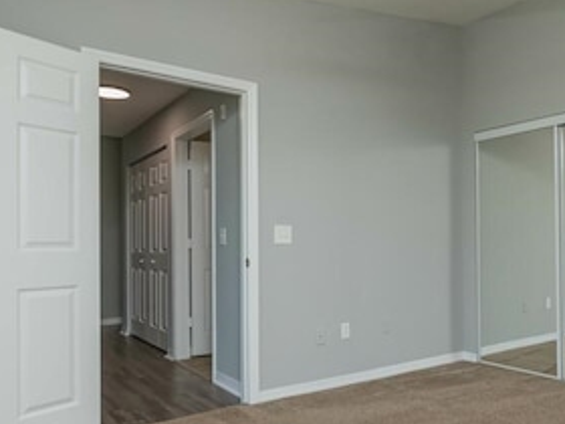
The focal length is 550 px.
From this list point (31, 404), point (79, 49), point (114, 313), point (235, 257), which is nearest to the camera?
point (31, 404)

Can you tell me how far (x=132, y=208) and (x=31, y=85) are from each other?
4.22 meters

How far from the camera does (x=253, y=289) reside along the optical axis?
3.85m

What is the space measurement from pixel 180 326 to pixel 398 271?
2.26 metres

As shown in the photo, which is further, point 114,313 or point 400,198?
point 114,313

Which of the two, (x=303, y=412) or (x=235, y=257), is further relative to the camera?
(x=235, y=257)

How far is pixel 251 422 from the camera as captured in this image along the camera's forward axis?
3343mm

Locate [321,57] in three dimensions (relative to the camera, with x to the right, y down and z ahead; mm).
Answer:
(331, -1153, 4216)

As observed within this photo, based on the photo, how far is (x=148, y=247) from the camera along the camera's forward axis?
21.3ft

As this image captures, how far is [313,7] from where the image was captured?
4211mm

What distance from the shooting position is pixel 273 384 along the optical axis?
12.6ft

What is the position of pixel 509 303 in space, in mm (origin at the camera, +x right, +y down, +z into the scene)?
(1937, 781, 4377)

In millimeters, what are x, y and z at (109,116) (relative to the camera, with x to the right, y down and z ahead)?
(-1907, -1076, 6781)

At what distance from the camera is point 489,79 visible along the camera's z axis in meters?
4.51

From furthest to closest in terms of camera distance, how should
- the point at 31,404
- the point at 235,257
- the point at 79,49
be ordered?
the point at 235,257 → the point at 79,49 → the point at 31,404

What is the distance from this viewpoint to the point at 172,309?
5.50 m

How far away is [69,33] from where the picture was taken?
3.50m

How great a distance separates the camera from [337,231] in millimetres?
4178

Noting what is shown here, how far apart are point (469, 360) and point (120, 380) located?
2.93 meters

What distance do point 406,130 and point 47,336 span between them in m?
3.02

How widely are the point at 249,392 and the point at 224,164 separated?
1.73 metres

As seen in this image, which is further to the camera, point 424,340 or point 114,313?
point 114,313

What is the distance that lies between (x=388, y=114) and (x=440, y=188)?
2.68 feet
